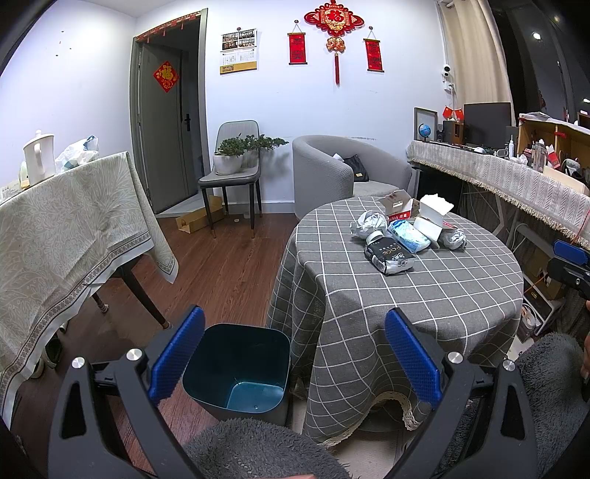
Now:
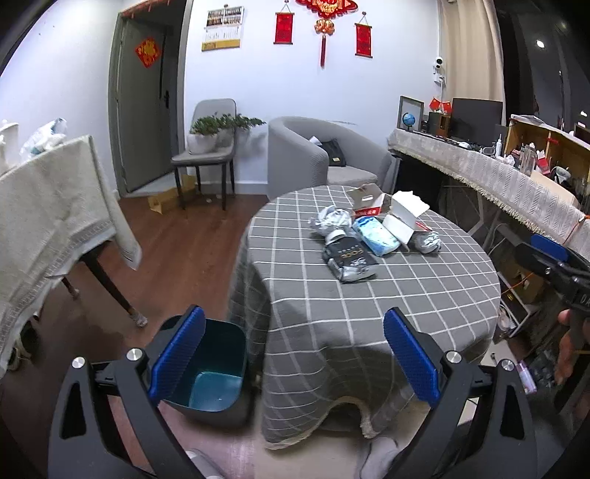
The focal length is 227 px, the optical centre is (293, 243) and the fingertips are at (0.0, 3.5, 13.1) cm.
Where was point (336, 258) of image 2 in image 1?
[378, 254]
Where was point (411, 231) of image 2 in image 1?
[440, 229]
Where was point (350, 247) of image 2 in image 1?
[388, 245]
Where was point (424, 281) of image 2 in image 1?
[454, 271]
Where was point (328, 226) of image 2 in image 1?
[368, 228]
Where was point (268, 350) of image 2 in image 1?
[319, 342]
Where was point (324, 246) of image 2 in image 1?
[366, 246]
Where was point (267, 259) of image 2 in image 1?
[317, 259]
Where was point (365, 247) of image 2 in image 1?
[401, 245]
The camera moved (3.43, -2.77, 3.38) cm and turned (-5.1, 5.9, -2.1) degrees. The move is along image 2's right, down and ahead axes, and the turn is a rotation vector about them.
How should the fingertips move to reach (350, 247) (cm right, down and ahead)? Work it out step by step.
Match in image 1: (388, 245)
Lens distortion: small
Corrected for the turn = (388, 245) rotated by (5.1, -5.9, 2.1) degrees = (362, 228)
Shift in y = 228 − 247 = -19 px
Pixels from centre = 228 − 243 = -15 px
Depth = (focal length × move down − pixels from centre × move ahead) / shift = (227 × (-2.77) − (-15) × 3.38) / (-19) = (-628.79 − (-50.7)) / (-19) = -578.09 / (-19) = 30.4 cm
Right of the camera ≈ 7.7 cm
Down from the camera ≈ 0.4 cm
Offset = (right, down, depth) − fingertips = (7.7, 0.4, 30.4) − (0.0, 3.5, 13.1) = (7.7, -3.1, 17.3) cm
Between the fingers? no
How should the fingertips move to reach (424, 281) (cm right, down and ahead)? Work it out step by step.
Match in image 1: (454, 271)
Lens distortion: too large to triangulate
Depth by eye ≈ 28.4 cm
Right of the camera ≈ 18.8 cm
Down from the camera ≈ 5.4 cm
Offset = (right, down, depth) − fingertips = (18.8, 5.4, 28.4) − (0.0, 3.5, 13.1) = (18.8, 1.9, 15.3) cm
Between the fingers? no
